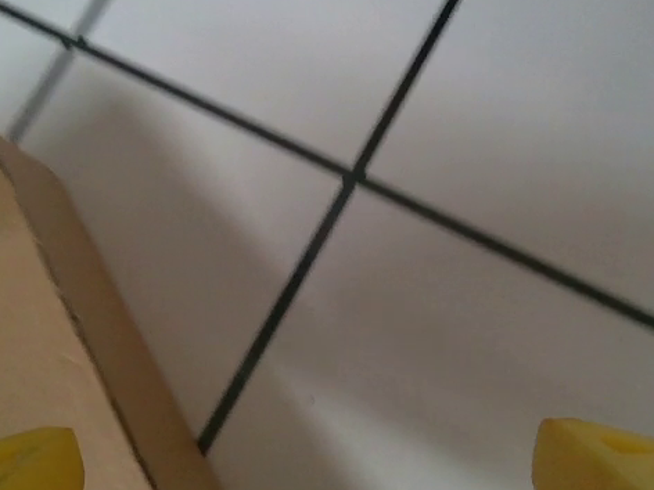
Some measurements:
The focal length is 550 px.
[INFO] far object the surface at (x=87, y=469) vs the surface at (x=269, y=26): The surface at (x=269, y=26).
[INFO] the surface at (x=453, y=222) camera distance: 145 mm.
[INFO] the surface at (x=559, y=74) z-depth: 150 mm.
